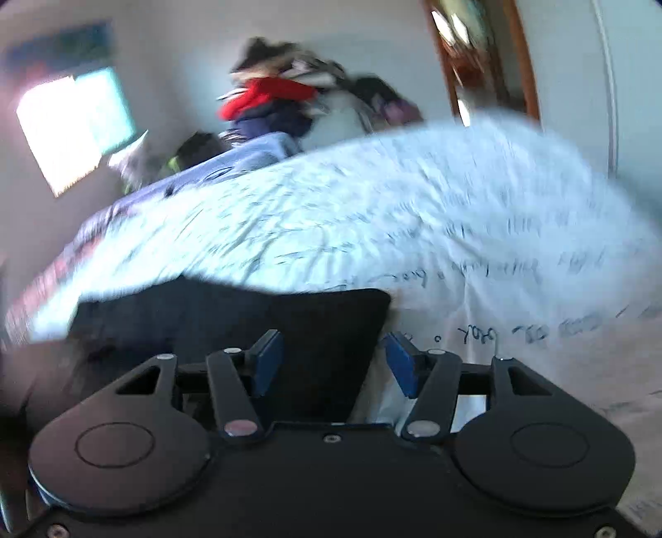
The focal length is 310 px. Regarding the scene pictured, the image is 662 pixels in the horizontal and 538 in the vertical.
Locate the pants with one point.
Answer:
(232, 319)

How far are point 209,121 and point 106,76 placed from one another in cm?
126.3

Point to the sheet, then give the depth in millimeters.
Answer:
(455,215), 294 millimeters

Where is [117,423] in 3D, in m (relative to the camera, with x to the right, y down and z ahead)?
(-0.046, 0.033, 0.048)

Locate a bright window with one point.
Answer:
(75, 128)

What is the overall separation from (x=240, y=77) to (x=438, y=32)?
1560 mm

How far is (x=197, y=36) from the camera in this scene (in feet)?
6.690

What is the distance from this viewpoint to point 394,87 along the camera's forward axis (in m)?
2.061

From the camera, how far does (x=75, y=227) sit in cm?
174.0

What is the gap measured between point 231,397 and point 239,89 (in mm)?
2485

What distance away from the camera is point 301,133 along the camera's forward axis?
1867 mm

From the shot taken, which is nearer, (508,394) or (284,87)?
(508,394)

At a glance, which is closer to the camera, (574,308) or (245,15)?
(574,308)

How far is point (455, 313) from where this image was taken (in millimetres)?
199

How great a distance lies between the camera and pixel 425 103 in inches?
81.90

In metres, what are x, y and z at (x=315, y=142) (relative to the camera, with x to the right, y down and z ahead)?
(-0.098, -0.838, 1.891)

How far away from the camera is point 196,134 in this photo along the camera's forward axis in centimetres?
268.5

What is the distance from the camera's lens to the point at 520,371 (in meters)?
0.074

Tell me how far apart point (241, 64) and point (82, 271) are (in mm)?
1937

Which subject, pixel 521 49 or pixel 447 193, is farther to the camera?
pixel 521 49
